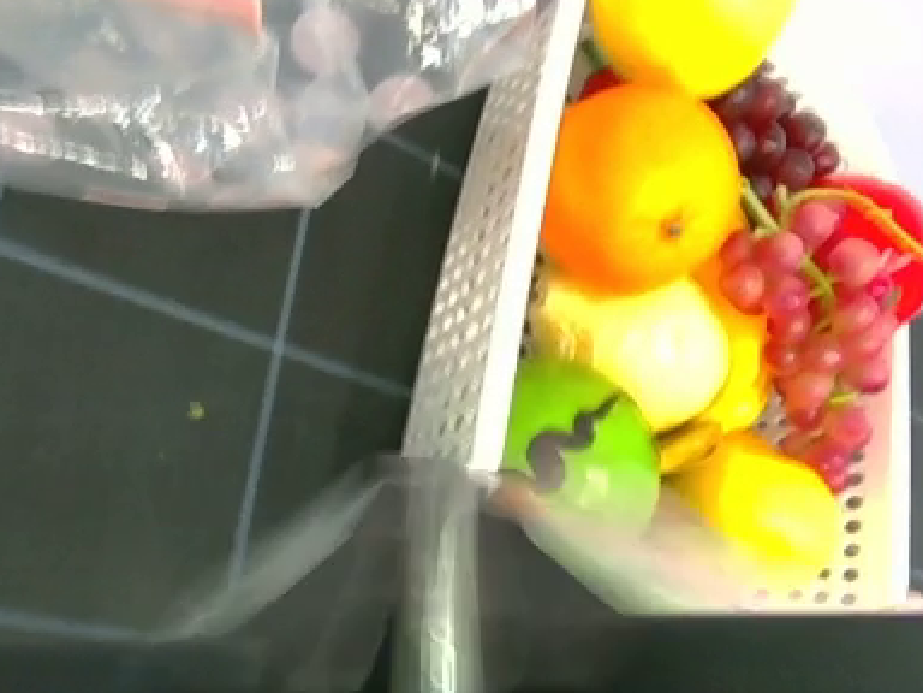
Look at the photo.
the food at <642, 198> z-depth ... 318 millimetres.
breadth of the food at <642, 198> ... 69 millimetres.
